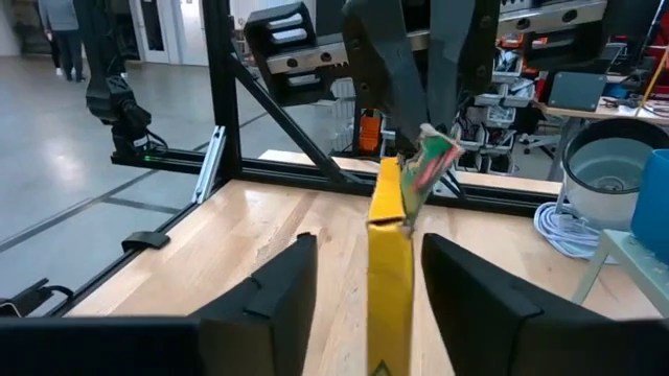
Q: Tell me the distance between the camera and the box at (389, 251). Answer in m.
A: 0.078 m.
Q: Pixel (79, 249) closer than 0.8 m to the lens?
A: No.
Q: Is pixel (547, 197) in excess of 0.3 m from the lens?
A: Yes.
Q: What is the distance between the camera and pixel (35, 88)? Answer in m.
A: 4.610 m.
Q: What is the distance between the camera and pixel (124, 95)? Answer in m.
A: 0.656 m.
